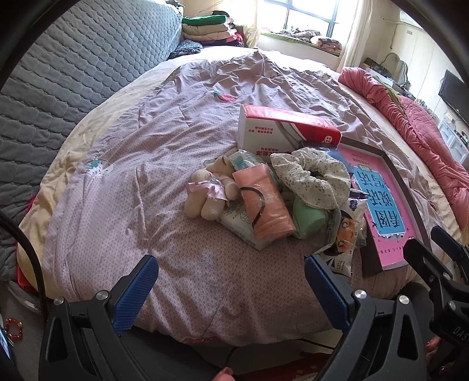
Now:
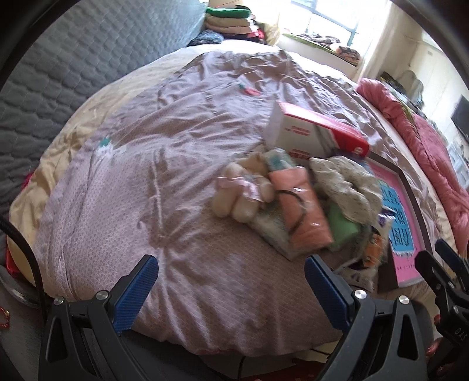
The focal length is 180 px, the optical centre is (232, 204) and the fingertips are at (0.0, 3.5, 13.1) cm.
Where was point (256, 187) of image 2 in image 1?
[221, 187]
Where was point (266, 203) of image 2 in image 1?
[231, 201]
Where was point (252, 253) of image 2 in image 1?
[223, 246]
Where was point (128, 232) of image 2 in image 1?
[118, 239]
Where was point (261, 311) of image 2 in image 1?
[234, 299]
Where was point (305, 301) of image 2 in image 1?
[280, 289]
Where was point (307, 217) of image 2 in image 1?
[266, 209]
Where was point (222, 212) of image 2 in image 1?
[192, 213]
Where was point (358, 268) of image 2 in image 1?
[333, 254]
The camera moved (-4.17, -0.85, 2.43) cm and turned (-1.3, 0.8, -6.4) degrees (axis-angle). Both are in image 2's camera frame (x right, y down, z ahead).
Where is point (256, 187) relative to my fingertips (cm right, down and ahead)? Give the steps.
In image 1: (221, 187)
Lens distortion: small
With the camera's turn undone = (221, 187) rotated by (1.3, -0.8, 6.4) degrees = (221, 182)
Disparity in x = 221 - 256 = -35 px
Pixels from centre = 221 - 232 = -11 px
Depth = (focal length * move right - pixels from centre * move ahead) / disparity = (180 * (-4.17) - (-11) * 2.43) / (-35) = (-750.6 - (-26.73)) / (-35) = -723.87 / (-35) = 20.7 cm
Right of the camera ~ 2.8 cm
Down from the camera ~ -2.1 cm
From the fingertips = (right, down, depth) - fingertips = (2.8, -2.1, 20.7) - (0.0, 3.5, 13.1) = (2.8, -5.6, 7.6) cm
Between the fingers? no
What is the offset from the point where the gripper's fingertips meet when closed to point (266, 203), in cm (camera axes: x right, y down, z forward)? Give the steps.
In image 1: (231, 201)
Lens distortion: small
With the camera's turn undone = (231, 201) rotated by (1.3, -0.8, 6.4) degrees = (229, 197)
Disparity in x = 229 - 266 = -37 px
Pixels from centre = 229 - 232 = -3 px
Depth = (focal length * move right - pixels from centre * move ahead) / disparity = (180 * (-4.17) - (-3) * 2.43) / (-37) = (-750.6 - (-7.29)) / (-37) = -743.31 / (-37) = 20.1 cm
Right of the camera = (x - centre x) * depth / focal length = (266 - 232) * 20.1 / 180 = 3.8 cm
Down from the camera = (y - centre y) * depth / focal length = (203 - 204) * 20.1 / 180 = -0.1 cm
From the fingertips = (right, down, depth) - fingertips = (3.8, -0.1, 20.1) - (0.0, 3.5, 13.1) = (3.8, -3.6, 7.0) cm
Between the fingers? no
